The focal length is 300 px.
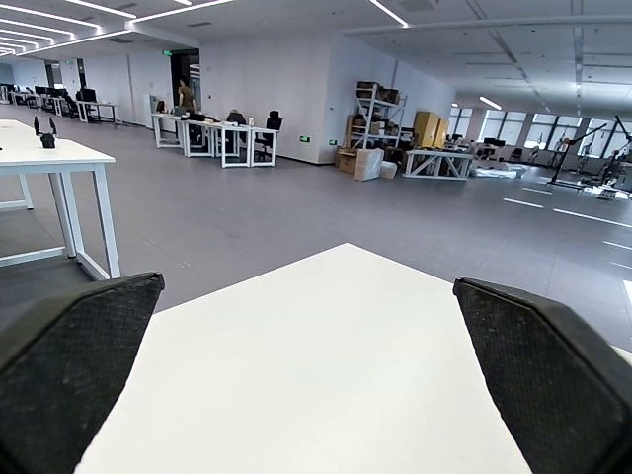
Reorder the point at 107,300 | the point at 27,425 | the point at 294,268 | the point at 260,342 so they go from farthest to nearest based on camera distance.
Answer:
the point at 294,268
the point at 260,342
the point at 107,300
the point at 27,425

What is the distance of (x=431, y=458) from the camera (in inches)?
10.19

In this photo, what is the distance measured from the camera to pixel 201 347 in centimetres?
34.8

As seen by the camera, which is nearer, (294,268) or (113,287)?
(113,287)

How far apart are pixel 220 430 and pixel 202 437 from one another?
0.59 inches

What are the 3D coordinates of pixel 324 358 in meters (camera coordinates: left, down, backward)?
(-0.010, 0.118, -0.353)

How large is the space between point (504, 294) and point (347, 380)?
282 mm

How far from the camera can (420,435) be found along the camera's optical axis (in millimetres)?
278

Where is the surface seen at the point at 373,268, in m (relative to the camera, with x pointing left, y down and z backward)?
(-0.113, 0.019, -0.588)

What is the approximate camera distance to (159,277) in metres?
0.097

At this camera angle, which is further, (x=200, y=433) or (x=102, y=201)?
(x=102, y=201)

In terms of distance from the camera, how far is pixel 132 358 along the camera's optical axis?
8.5 centimetres

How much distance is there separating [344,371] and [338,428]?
2.76 inches

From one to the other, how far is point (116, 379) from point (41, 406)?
0.085 feet

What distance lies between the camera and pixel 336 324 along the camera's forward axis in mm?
416

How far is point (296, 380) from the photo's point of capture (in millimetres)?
320

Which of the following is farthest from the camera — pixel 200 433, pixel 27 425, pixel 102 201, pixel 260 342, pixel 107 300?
pixel 102 201

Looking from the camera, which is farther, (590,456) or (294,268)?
(294,268)

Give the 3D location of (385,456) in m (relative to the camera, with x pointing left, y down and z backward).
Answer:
(-0.059, 0.168, -0.256)

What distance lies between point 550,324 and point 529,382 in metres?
0.014

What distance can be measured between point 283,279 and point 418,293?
0.232 meters

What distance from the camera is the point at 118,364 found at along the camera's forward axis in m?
0.078

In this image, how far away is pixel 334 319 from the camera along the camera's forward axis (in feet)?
1.393
